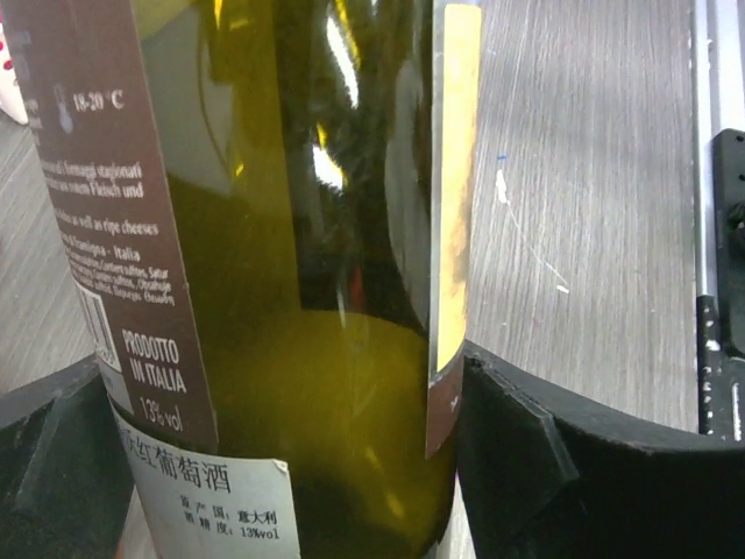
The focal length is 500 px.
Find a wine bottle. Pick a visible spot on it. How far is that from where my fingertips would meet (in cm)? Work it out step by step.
Where the fingertips would meet: pixel (297, 343), depth: about 14.9 cm
Wine bottle: pixel (267, 239), depth: about 6.7 cm
Ahead = object depth - fingertip depth = 6.7 - 14.9 = -8.2 cm
Right of the fingertips: about -0.3 cm
Down from the fingertips: about -2.4 cm
Total distance = sqrt(ahead^2 + right^2 + down^2) = sqrt((-8.2)^2 + (-0.3)^2 + (-2.4)^2) = 8.5 cm
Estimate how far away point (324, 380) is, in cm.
7.6
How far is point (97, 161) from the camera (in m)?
0.067
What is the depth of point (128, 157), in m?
0.065
